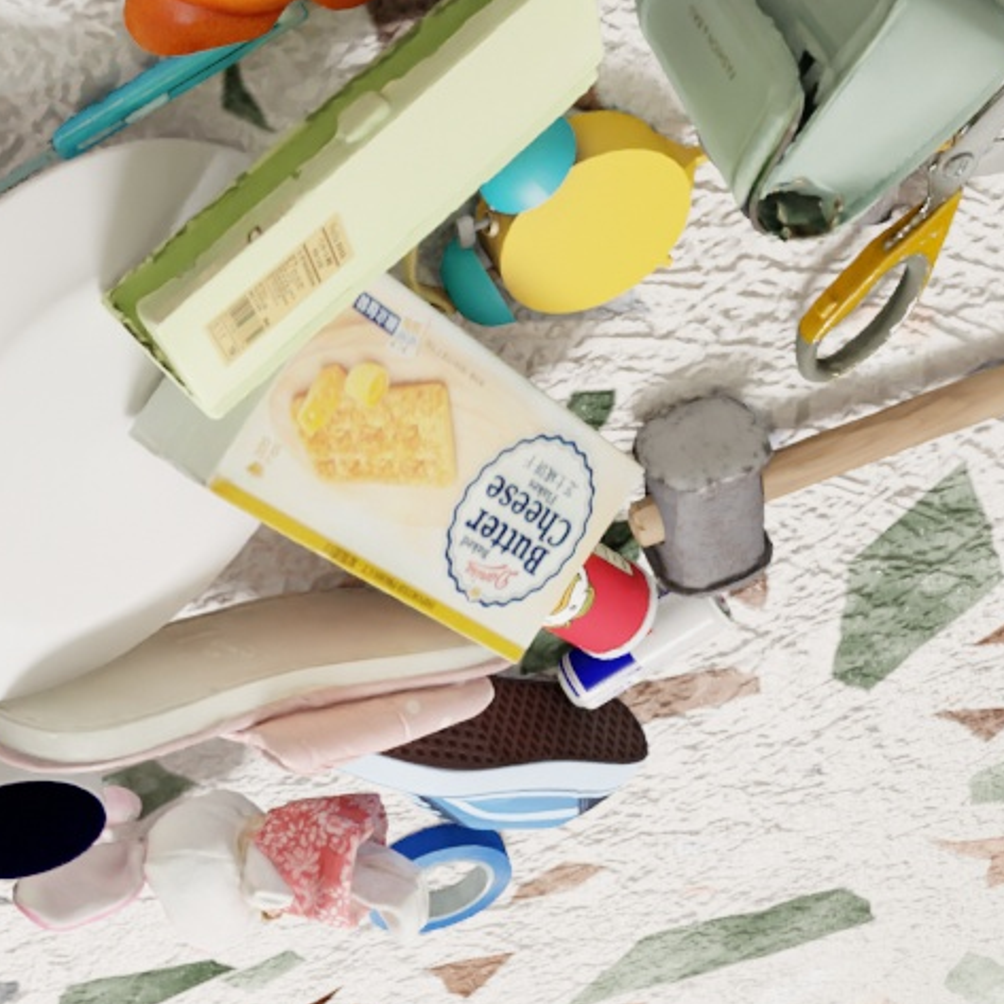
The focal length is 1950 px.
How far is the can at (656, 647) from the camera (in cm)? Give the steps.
Endpoints: (563, 690), (719, 601)
True size ≈ 9.5 cm
Size in pixels = √((719 − 563)² + (690 − 601)²) = 180 px
Distance = focal length × true size / size in pixels = 1950 × 9.5 / 180 = 102.9 cm
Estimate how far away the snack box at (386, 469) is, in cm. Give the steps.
Endpoints: (172, 381), (580, 647)
True size ≈ 19.6 cm
Size in pixels = √((580 − 172)² + (647 − 381)²) = 487 px
Distance = focal length × true size / size in pixels = 1950 × 19.6 / 487 = 78.5 cm
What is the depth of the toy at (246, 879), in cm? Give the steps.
Endpoints: (12, 887), (428, 887)
True size ≈ 21.0 cm
Size in pixels = 428 − 12 = 416 px
Distance = focal length × true size / size in pixels = 1950 × 21.0 / 416 = 98.4 cm
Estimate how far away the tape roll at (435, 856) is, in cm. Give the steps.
Endpoints: (390, 845), (510, 881)
True size ≈ 7.5 cm
Size in pixels = √((510 − 390)² + (881 − 845)²) = 125 px
Distance = focal length × true size / size in pixels = 1950 × 7.5 / 125 = 117.0 cm
